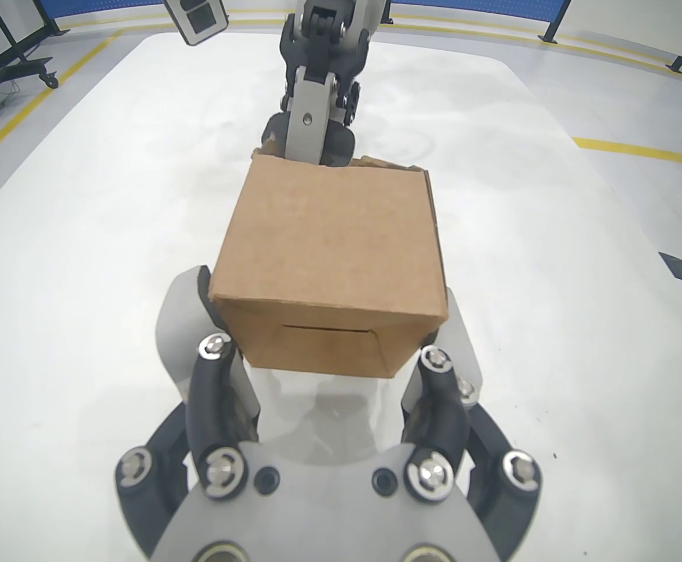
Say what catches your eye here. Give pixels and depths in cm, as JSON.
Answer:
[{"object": "carton", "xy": [334, 237], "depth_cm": 9.9}]

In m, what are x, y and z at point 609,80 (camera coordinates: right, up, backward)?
(2.060, 1.535, -2.000)

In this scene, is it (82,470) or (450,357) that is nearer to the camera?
(450,357)

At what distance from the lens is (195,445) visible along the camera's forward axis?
2.39 inches

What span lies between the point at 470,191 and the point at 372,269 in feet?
0.702

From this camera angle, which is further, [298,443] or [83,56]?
[83,56]

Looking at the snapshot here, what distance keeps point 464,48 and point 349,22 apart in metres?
2.745

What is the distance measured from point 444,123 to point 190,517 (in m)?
0.387

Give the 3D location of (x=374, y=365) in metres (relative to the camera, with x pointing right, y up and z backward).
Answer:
(0.016, -0.039, -0.128)

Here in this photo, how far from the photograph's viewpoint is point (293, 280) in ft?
0.288

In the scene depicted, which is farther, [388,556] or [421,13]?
[421,13]

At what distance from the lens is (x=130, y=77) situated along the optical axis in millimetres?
328

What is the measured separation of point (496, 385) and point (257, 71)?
436mm

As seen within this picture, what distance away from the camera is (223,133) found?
0.273 m

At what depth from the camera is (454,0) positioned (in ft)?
7.408

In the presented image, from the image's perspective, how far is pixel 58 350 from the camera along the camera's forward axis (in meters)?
0.145

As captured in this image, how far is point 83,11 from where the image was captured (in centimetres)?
206.1

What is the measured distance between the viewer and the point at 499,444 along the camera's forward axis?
0.257ft
